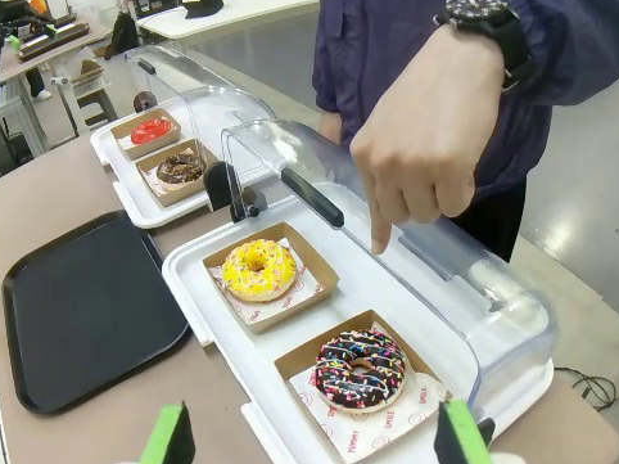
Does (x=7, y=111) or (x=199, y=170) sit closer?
(x=199, y=170)

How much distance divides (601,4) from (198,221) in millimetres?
623

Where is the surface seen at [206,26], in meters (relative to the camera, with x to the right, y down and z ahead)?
(-0.405, -0.828, 1.702)

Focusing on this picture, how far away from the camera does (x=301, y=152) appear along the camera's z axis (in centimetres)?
51.0

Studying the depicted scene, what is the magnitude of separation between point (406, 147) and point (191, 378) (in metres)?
0.373

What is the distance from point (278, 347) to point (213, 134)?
12.67 inches

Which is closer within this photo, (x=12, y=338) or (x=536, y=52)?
(x=536, y=52)

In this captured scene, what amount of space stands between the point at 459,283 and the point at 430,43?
179mm

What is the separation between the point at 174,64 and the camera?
2.546ft

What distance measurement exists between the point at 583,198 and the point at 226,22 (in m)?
1.791

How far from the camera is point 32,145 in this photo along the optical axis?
7.250 feet

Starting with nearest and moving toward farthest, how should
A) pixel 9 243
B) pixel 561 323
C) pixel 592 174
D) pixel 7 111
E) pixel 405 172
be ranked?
pixel 405 172 → pixel 9 243 → pixel 561 323 → pixel 7 111 → pixel 592 174

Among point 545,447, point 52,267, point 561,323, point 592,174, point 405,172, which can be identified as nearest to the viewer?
point 405,172

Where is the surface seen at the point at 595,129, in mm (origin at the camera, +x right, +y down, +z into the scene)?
(1763, -666, 2446)

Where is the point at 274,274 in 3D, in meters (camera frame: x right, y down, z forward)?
(-0.043, 0.052, 0.566)

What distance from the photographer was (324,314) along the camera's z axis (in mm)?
554

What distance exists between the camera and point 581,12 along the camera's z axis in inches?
10.66

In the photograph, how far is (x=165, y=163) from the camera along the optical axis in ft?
2.660

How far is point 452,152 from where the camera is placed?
0.257 metres

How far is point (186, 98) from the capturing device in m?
0.655

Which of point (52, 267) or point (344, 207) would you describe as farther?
point (52, 267)

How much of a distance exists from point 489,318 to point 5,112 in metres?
2.367

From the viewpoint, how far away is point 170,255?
63.4 centimetres
